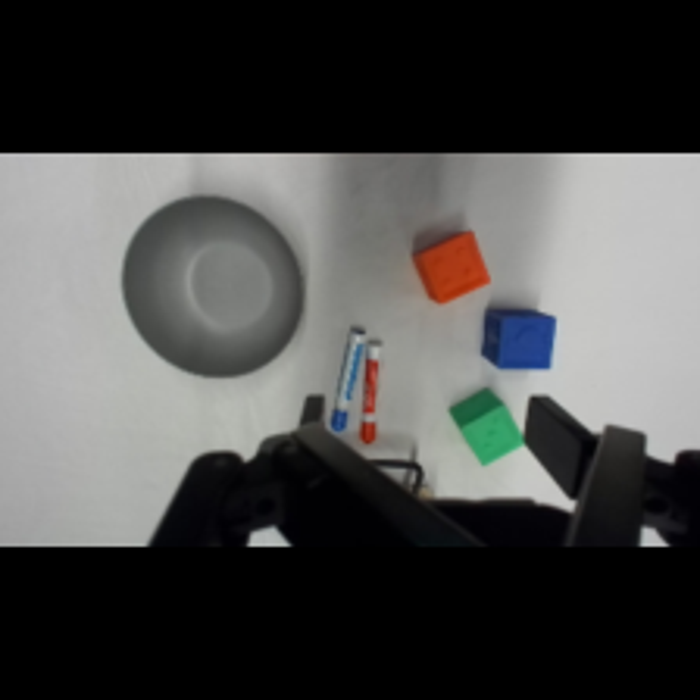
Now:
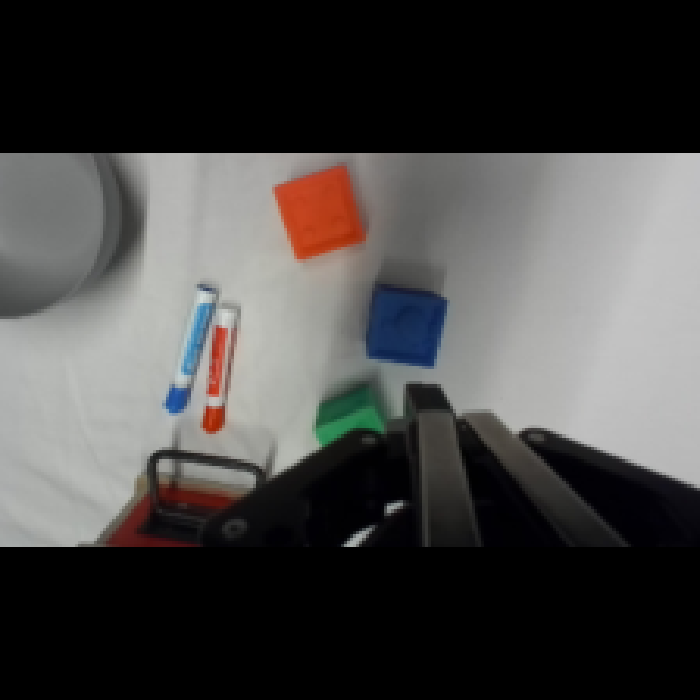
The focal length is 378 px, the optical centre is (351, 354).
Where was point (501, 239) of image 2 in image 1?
[582, 262]
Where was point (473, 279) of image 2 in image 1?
[562, 295]
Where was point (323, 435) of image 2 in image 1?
[468, 435]
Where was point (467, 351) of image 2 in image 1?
[563, 351]
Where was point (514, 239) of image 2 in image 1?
[591, 260]
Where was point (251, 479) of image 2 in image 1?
[399, 475]
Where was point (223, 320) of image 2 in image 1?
[374, 354]
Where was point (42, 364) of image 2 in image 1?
[230, 406]
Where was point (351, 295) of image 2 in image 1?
[468, 321]
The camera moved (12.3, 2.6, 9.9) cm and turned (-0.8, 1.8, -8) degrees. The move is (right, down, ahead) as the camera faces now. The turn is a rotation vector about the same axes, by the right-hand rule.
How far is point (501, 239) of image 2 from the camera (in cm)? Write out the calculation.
Match in image 1: (582, 262)
Lens distortion: small
Corrected for the turn = (582, 262) rotated by (0.8, -1.8, 8) degrees = (577, 290)
Shift in x = 577 − 501 = 76 px
Pixels from centre = 577 − 351 = 226 px
Depth = (focal length × move right − pixels from centre × move ahead) ÷ shift = (378 × 12.3 − 226 × 9.9) ÷ 76 = (4649.4 − 2237.4) ÷ 76 = 2412 ÷ 76 = 31.7 cm
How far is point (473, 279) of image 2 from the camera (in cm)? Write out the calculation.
Match in image 1: (562, 295)
Lens distortion: small
Corrected for the turn = (562, 295) rotated by (0.8, -1.8, 8) degrees = (553, 319)
Shift in x = 553 − 473 = 80 px
Pixels from centre = 553 − 351 = 202 px
Depth = (focal length × move right − pixels from centre × move ahead) ÷ shift = (378 × 12.3 − 202 × 9.9) ÷ 80 = (4649.4 − 1999.8) ÷ 80 = 2649.6 ÷ 80 = 33.1 cm
